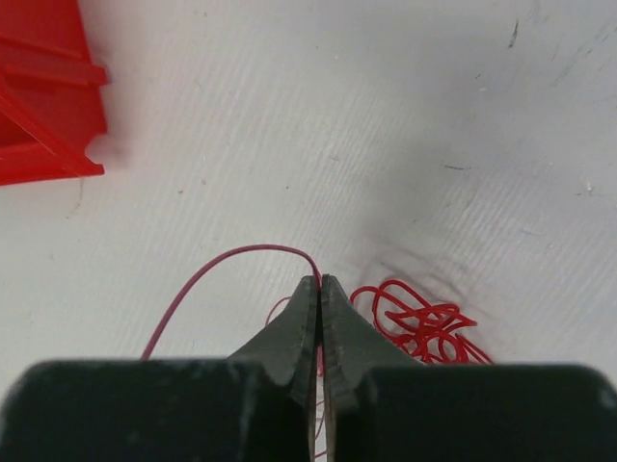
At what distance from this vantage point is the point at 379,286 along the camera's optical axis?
0.24 metres

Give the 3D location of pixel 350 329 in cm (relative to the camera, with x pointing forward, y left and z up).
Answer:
(9.3, -0.9, -2.2)

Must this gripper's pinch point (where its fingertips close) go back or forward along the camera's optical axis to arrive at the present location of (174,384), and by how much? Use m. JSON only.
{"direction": "back", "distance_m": 0.118}

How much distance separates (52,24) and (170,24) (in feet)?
0.19

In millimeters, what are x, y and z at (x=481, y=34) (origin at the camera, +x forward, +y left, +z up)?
(202, -86, 98)

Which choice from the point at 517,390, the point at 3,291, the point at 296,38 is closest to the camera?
the point at 517,390

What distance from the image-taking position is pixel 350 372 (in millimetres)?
67

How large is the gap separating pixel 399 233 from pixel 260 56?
12.5cm

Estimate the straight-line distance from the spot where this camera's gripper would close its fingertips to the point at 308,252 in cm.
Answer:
9.9

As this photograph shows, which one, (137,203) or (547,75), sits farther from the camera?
(137,203)

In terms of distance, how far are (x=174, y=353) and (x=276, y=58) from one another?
0.20m

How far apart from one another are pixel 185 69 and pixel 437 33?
0.459 feet

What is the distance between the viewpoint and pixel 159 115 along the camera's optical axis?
0.819 ft

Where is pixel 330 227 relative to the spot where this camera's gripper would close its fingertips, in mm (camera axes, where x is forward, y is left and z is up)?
(92, -10, 20)

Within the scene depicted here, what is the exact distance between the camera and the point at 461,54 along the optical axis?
0.21 m

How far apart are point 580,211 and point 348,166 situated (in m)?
0.12

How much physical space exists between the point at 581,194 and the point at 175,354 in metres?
0.27

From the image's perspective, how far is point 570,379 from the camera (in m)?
0.03

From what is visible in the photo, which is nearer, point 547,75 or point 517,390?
point 517,390

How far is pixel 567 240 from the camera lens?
0.701 feet

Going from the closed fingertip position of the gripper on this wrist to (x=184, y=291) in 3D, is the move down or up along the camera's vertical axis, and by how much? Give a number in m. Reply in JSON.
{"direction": "down", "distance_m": 0.022}

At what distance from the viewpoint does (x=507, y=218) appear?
0.716 ft

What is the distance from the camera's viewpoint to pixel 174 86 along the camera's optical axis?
243 mm

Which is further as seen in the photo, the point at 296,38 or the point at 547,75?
the point at 296,38

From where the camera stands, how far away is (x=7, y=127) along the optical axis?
0.27m

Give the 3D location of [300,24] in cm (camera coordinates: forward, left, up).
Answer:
(22.0, 0.5, 11.0)

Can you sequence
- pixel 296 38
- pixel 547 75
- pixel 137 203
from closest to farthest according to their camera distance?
pixel 547 75 → pixel 296 38 → pixel 137 203
